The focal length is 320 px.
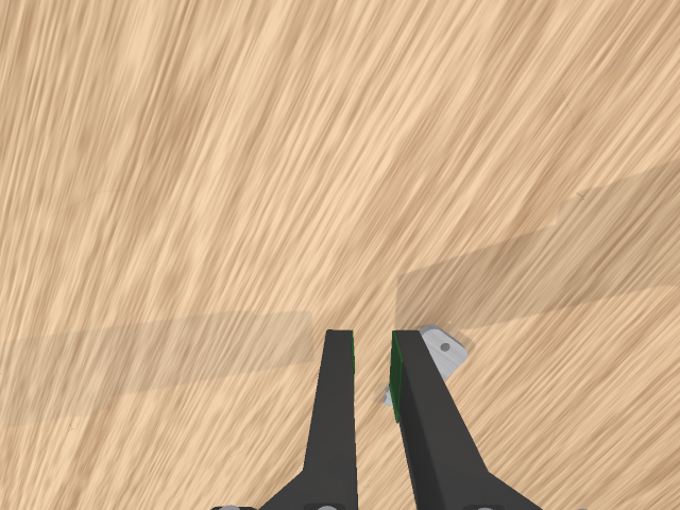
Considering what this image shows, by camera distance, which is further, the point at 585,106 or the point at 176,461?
the point at 176,461

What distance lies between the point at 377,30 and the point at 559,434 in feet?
0.60

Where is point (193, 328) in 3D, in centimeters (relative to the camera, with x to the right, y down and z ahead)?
(-6.0, 3.1, 13.2)

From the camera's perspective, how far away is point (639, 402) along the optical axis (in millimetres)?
142

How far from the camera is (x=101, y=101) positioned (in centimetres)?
10.6

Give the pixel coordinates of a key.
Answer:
(441, 354)

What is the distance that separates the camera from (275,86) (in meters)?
0.10

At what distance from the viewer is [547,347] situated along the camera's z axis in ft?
0.44

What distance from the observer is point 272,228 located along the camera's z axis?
0.12 metres

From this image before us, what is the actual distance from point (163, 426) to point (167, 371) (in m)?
0.03

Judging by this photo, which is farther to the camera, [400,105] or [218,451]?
[218,451]

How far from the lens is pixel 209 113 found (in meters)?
0.11

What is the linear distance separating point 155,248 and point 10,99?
0.07 m

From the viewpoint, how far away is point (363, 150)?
4.35 inches

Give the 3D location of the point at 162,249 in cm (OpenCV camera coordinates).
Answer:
(-6.8, -0.2, 12.2)

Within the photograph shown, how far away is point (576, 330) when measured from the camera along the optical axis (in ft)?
0.43

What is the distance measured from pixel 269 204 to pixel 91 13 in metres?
0.08

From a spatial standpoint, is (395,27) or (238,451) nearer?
(395,27)
